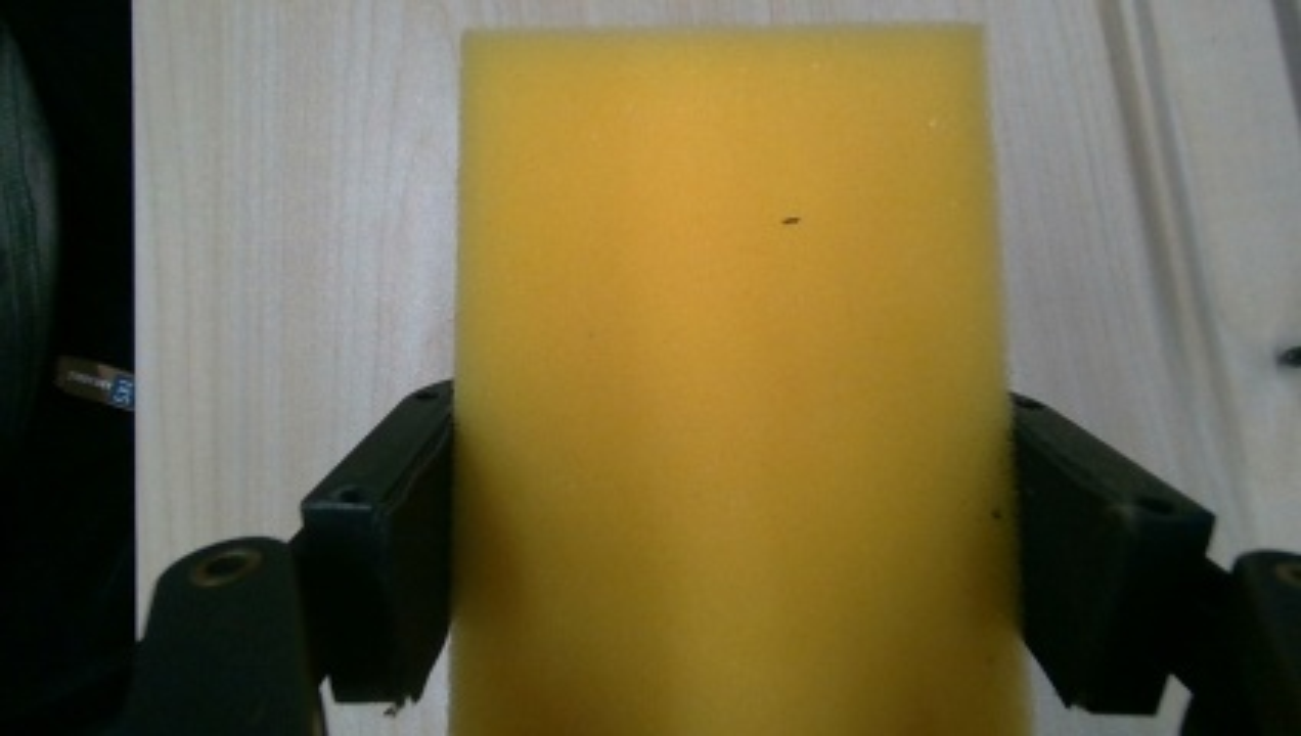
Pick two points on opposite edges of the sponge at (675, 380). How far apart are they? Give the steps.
Actual span ≈ 6.8 cm
Edge pixels: (458, 380), (1004, 380)
Span in pixels = 1004 - 458 = 546 px
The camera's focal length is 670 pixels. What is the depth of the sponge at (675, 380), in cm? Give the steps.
Distance from the camera = focal length · actual span / span in pixels = 670 · 6.8 / 546 = 8.3 cm
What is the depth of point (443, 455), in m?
0.08
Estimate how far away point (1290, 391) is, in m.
0.13
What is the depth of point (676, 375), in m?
0.08
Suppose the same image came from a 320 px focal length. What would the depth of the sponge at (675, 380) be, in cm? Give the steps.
Distance from the camera = focal length · actual span / span in pixels = 320 · 6.8 / 546 = 4.0 cm
